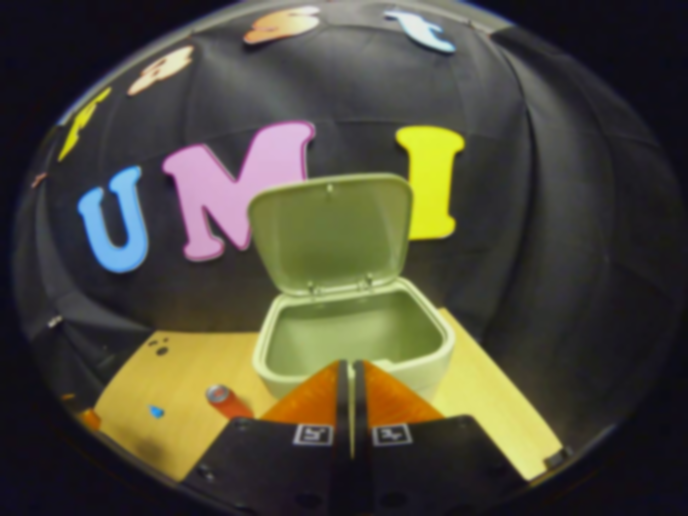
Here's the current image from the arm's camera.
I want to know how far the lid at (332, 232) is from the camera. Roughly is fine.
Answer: 283 millimeters
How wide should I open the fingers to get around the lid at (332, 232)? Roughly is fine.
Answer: 202 millimeters
